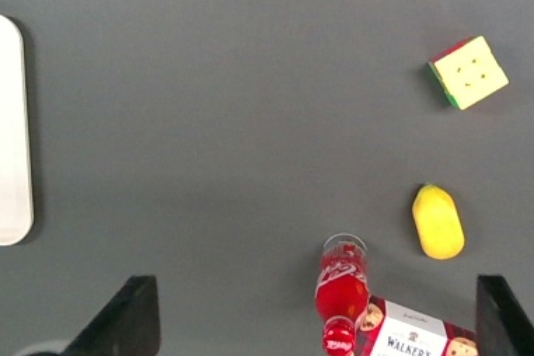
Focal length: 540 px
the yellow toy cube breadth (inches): 2.3
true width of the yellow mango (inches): 1.9
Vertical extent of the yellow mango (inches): 1.9
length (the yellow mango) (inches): 3.3
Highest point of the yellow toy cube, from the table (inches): 2.3
